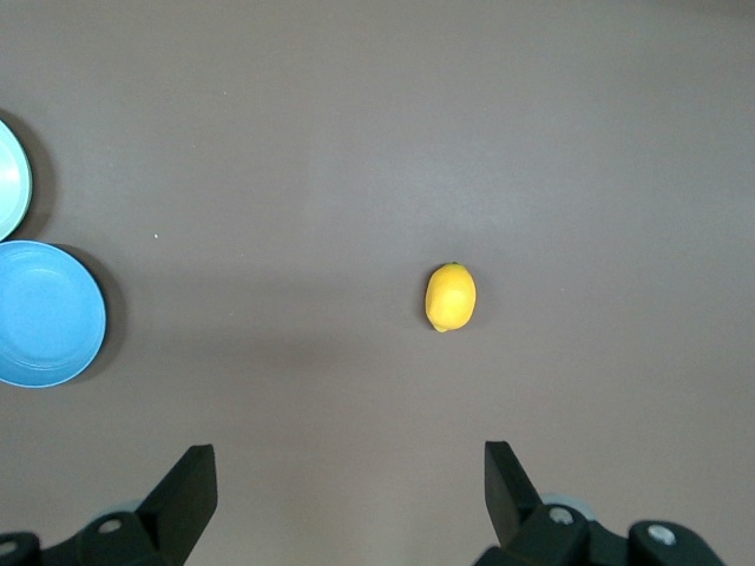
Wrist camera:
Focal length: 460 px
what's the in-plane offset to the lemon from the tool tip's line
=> The in-plane displacement between the gripper axis and the lemon amounts to 105 millimetres to the right and 0 millimetres up.
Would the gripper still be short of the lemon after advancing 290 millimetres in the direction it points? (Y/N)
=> Y
